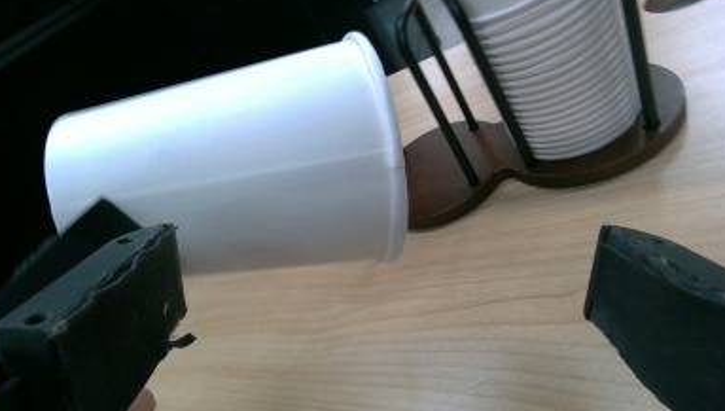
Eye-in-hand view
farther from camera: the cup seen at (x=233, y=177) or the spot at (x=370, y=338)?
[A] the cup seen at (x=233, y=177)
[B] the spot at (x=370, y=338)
B
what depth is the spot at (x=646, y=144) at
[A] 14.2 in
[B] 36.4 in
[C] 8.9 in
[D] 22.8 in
C
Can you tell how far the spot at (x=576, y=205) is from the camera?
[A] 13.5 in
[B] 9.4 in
B
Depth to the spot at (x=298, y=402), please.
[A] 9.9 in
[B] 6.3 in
A
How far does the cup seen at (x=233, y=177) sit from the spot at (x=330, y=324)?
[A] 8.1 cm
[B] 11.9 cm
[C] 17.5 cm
C
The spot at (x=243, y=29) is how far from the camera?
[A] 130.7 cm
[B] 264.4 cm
A
